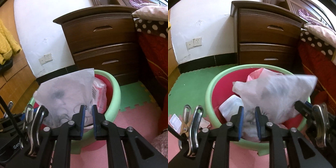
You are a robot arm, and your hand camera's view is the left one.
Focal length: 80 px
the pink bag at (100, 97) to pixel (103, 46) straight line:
30.9 centimeters
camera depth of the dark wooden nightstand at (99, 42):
37.4 centimeters
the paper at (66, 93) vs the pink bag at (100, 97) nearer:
the paper
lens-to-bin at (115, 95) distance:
13.2 centimeters
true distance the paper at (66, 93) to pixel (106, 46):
36.9 centimeters
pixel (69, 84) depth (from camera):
12.7 centimeters
